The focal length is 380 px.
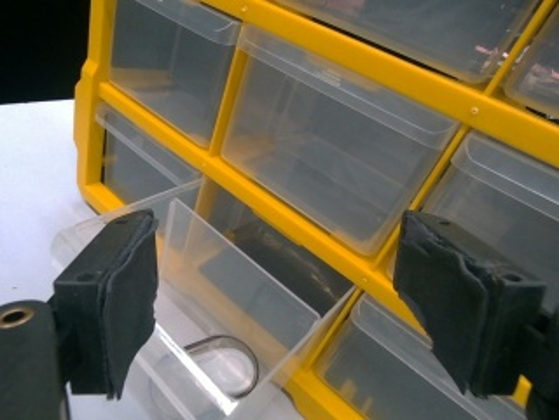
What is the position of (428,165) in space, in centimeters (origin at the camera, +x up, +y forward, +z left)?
(2.0, 17.5, -6.6)

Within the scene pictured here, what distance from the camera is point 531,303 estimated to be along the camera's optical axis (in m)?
0.07

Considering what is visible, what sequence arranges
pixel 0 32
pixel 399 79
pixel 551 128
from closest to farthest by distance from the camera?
pixel 551 128 → pixel 399 79 → pixel 0 32

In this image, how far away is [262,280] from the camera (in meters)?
0.21

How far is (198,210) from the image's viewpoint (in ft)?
0.84

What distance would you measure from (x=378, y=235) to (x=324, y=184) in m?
0.04

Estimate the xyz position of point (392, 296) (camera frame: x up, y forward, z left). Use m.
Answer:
(-0.044, 0.199, -0.057)

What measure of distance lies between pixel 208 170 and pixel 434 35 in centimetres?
14.4

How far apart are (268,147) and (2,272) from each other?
21.2 cm

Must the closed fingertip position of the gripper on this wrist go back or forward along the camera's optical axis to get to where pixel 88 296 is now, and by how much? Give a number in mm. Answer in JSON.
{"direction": "back", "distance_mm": 52}

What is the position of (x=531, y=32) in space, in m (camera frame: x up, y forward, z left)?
(0.064, 0.145, -0.090)

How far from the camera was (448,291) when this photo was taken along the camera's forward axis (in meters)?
0.08

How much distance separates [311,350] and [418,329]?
0.07m

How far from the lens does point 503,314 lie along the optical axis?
0.230 feet

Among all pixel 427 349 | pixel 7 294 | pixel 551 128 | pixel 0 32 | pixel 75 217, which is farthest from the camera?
pixel 0 32

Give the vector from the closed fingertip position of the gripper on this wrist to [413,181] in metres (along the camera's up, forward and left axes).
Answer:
(0.020, 0.069, -0.063)

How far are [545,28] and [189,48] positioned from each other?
0.18 meters

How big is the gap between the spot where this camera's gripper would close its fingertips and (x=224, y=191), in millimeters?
139

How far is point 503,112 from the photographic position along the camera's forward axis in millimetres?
151

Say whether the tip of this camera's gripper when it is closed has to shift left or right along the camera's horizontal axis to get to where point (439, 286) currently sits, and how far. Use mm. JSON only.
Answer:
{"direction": "right", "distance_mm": 36}

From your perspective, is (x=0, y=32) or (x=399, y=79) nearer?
(x=399, y=79)

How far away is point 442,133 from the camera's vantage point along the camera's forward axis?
0.16m

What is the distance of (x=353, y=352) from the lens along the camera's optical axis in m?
0.23

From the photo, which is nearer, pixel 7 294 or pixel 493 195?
pixel 493 195

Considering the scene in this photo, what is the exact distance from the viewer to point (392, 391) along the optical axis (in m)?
0.22

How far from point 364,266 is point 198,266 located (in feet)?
0.34
